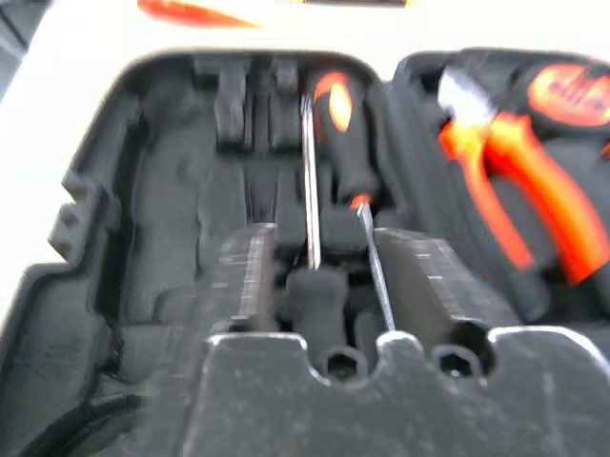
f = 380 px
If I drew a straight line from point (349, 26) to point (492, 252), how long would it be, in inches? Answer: 8.9 in
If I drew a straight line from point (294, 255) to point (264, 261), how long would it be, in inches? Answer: 2.0 in
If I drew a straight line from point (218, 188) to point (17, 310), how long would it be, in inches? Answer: 3.2 in
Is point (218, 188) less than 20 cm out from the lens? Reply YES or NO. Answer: YES
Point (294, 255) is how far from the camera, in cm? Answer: 12.1 cm
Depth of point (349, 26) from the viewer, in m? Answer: 0.289 m
